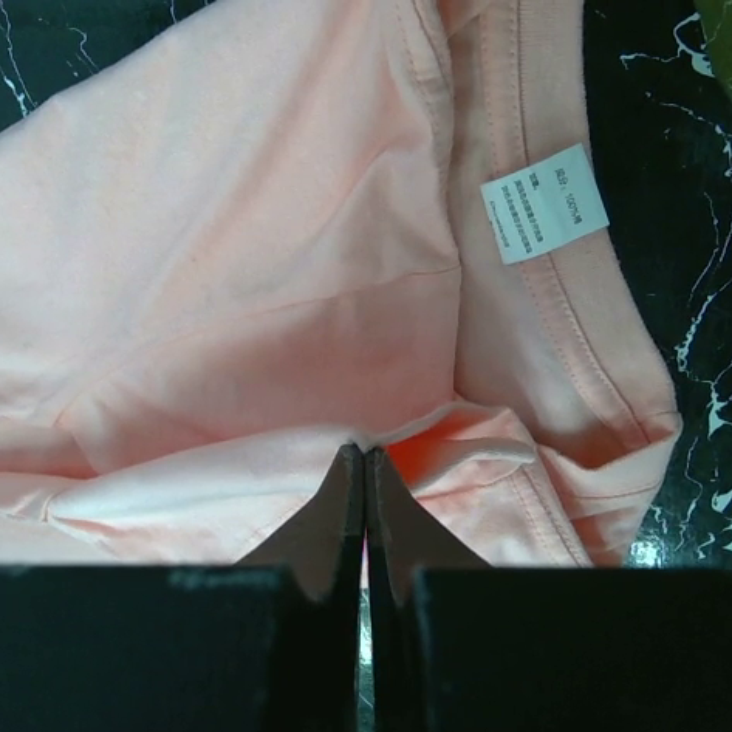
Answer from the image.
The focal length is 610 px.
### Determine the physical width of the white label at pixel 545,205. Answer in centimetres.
3.1 centimetres

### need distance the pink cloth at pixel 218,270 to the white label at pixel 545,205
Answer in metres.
0.120 metres

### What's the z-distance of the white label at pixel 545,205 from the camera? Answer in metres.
0.176 metres

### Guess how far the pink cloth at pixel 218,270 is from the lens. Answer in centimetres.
22.8 centimetres

